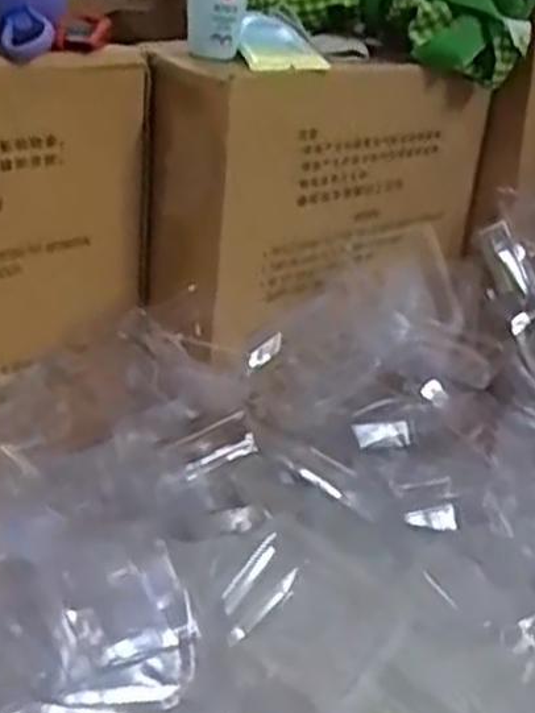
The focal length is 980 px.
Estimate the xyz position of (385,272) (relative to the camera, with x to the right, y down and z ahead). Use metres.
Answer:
(0.091, -0.065, 0.755)

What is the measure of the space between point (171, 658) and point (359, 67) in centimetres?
40.8

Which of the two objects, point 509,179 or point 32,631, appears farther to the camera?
point 509,179

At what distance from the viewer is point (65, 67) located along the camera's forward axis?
0.59 m

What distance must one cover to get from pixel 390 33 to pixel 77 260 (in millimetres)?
308

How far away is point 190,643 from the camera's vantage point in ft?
1.62

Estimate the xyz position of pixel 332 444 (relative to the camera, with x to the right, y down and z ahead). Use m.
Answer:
(0.042, 0.057, 0.640)

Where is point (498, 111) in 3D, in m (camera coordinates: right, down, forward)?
(0.184, -0.194, 0.765)

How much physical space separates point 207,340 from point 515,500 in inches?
9.01

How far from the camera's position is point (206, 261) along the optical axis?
63.6 centimetres

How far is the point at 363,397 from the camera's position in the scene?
64.6 cm

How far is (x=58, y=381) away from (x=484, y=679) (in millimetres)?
322

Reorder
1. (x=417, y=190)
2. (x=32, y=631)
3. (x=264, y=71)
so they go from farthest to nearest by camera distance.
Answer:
(x=417, y=190)
(x=264, y=71)
(x=32, y=631)

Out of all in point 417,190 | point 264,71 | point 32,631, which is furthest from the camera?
point 417,190

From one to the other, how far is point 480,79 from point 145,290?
295mm

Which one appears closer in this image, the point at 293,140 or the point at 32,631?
the point at 32,631

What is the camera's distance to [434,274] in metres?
0.69

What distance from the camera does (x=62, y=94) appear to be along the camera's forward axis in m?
0.59

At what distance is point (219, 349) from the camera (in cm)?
63.6

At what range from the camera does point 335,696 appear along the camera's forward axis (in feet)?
1.64

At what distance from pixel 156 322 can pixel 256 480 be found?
12.1 cm

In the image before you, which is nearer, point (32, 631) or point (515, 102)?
point (32, 631)

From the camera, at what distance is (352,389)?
0.65 metres
